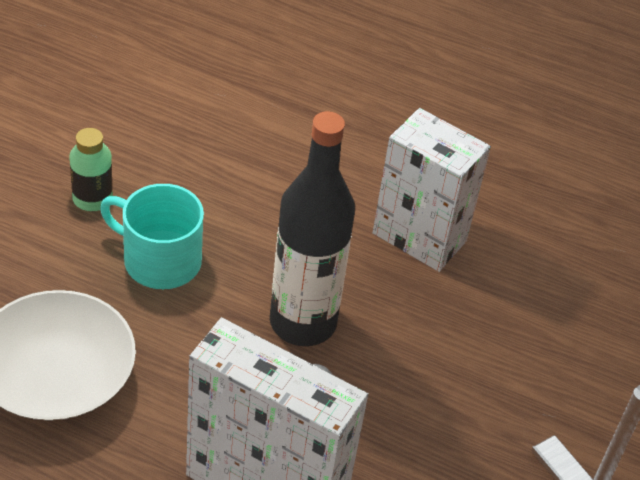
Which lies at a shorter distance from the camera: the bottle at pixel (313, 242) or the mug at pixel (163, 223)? the bottle
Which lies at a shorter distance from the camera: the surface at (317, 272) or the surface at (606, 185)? the surface at (317, 272)
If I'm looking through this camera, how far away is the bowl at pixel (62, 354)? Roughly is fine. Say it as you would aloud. five feet
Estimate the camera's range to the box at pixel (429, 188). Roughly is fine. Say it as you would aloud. five feet
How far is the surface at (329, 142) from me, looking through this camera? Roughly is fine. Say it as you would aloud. four feet
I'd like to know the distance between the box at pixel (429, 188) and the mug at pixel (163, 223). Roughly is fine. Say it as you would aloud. one foot
